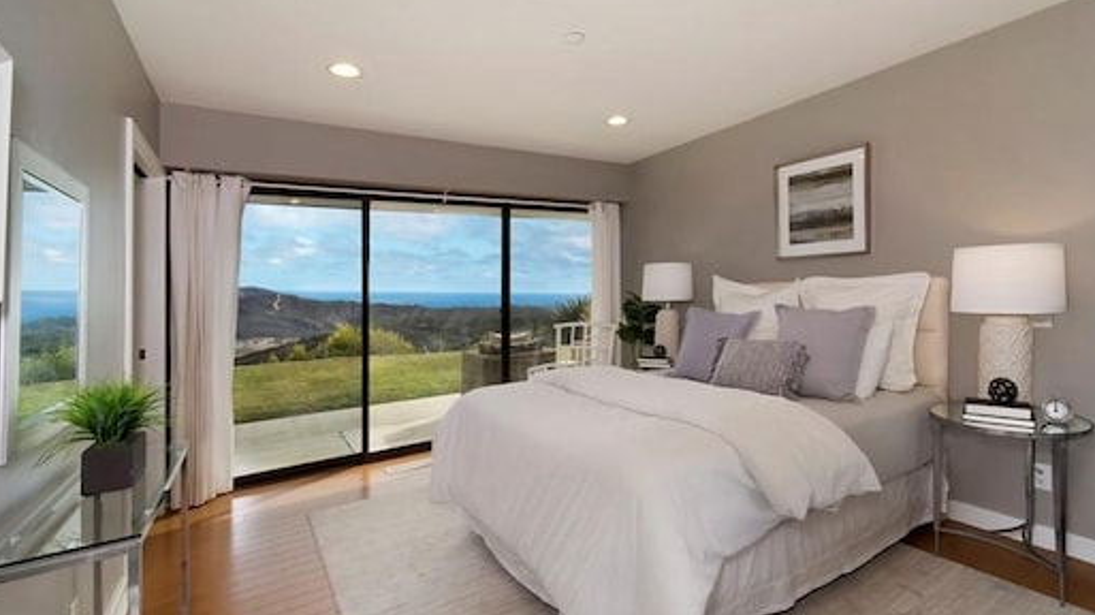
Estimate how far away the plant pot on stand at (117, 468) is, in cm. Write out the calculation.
Edge pixels: (80, 464), (146, 464)
True span ≈ 16.2 cm
Span in the image = 146 - 80 = 66 px
Focal length ≈ 530 px
Distance from the camera = focal length * true span / span in the image = 530 * 16.2 / 66 = 130.1 cm
